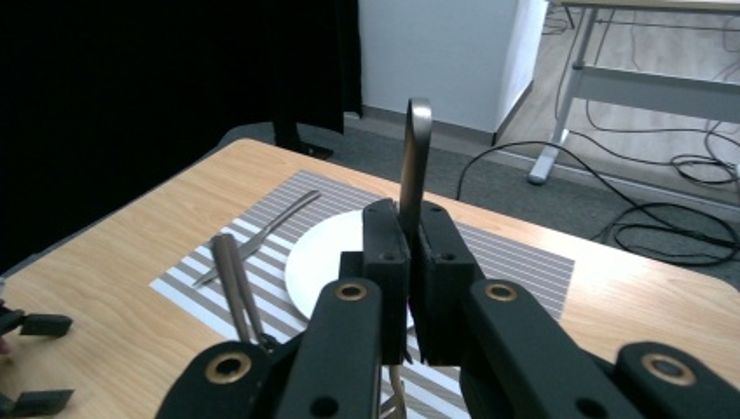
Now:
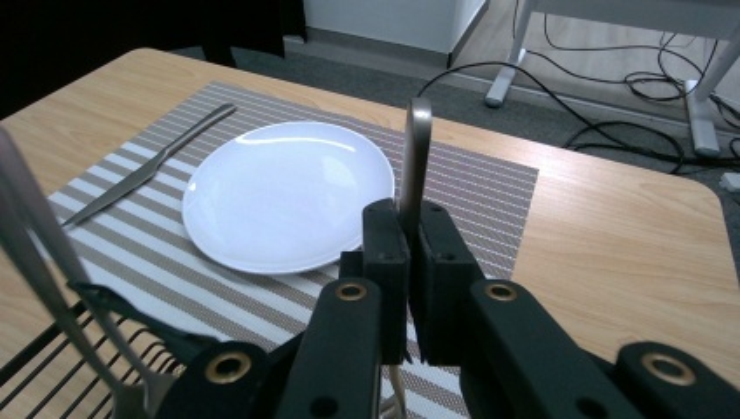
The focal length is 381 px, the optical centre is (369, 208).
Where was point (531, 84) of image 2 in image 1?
[574, 163]
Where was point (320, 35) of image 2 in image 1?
[374, 113]
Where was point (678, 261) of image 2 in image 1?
[702, 352]
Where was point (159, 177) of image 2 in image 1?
[263, 249]
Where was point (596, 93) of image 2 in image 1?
[640, 174]
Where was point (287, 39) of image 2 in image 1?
[346, 115]
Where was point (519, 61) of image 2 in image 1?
[562, 142]
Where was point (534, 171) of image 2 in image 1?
[571, 262]
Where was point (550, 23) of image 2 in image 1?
[592, 106]
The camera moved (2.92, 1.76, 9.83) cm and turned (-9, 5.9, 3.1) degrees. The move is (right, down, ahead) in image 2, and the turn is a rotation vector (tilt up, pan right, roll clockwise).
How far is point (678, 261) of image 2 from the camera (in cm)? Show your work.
Match in image 1: (702, 352)
Lens distortion: small
With the camera's turn undone = (702, 352) rotated by (9, -5.9, -3.1) degrees = (632, 264)
Shift in x = 632 − 678 = -46 px
Pixels from centre = 632 − 369 = 263 px
Depth = (focal length × move right − pixels from centre × move ahead) / shift = (381 × 2.92 − 263 × 9.83) / (-46) = (1112.52 − 2585.29) / (-46) = -1472.77 / (-46) = 32.0 cm
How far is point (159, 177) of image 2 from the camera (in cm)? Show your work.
Match in image 1: (263, 249)
Lens distortion: small
With the camera's turn undone = (263, 249) rotated by (9, -5.9, -3.1) degrees = (221, 196)
Shift in x = 221 − 159 = 62 px
Pixels from centre = 221 − 369 = -148 px
Depth = (focal length × move right − pixels from centre × move ahead) / shift = (381 × 2.92 − (-148) × 9.83) / 62 = (1112.52 − (-1454.84)) / 62 = 2567.36 / 62 = 41.4 cm
